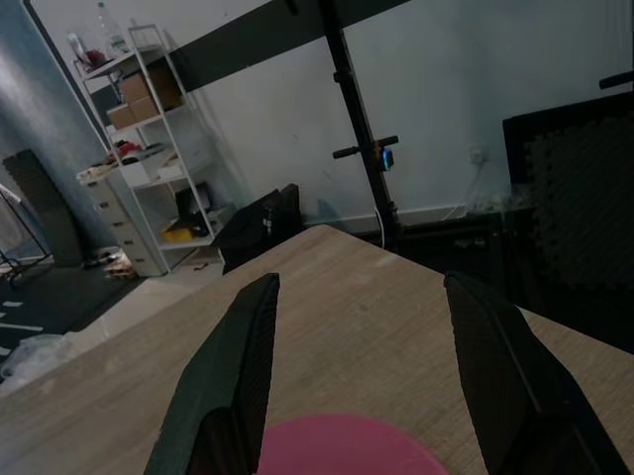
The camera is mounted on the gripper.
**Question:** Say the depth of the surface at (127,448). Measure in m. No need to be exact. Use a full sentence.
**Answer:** The depth of the surface at (127,448) is 0.39 metres.

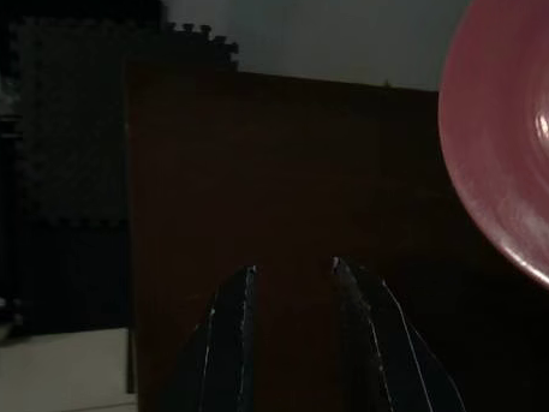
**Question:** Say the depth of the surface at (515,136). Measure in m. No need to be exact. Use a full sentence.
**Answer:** The depth of the surface at (515,136) is 0.24 metres.

